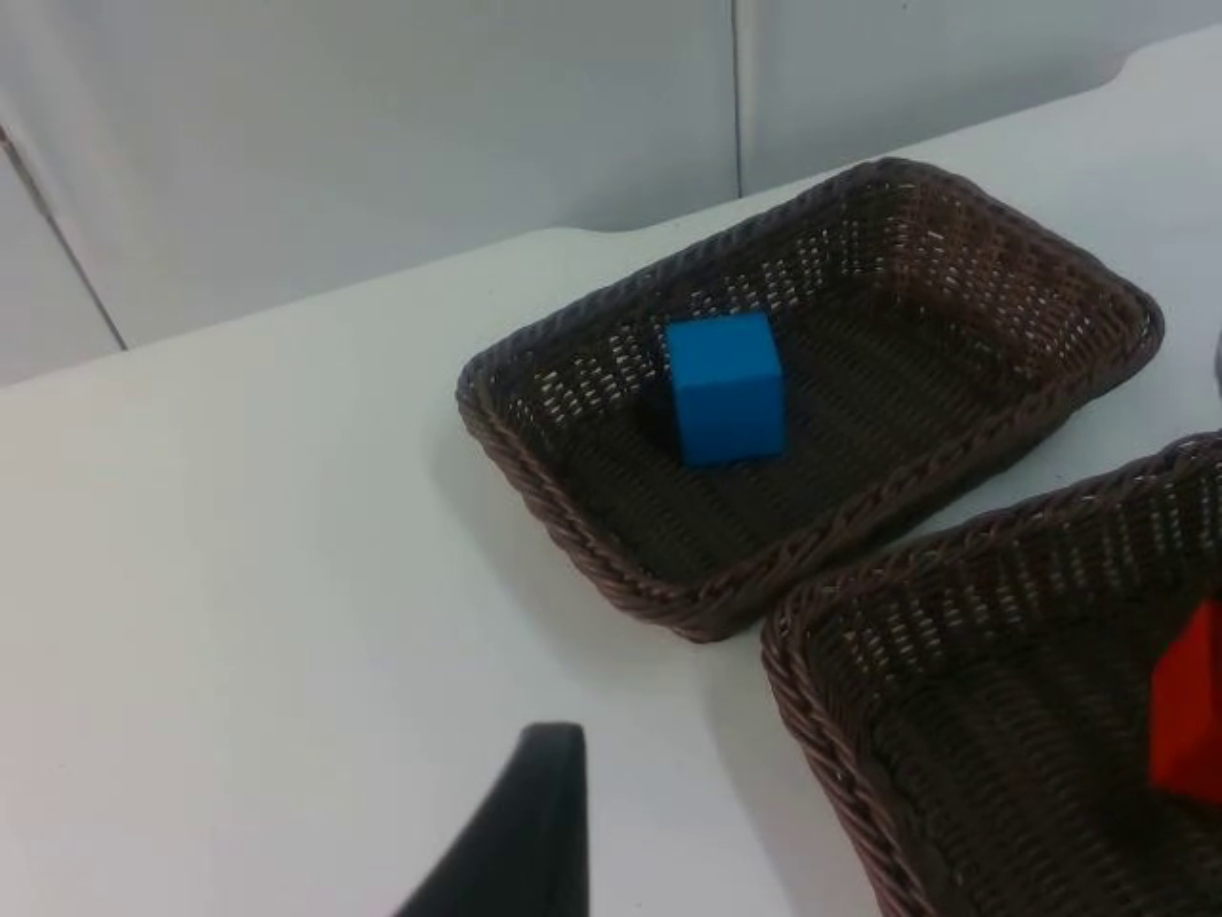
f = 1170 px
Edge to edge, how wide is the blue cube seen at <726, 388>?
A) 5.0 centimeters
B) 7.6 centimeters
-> A)
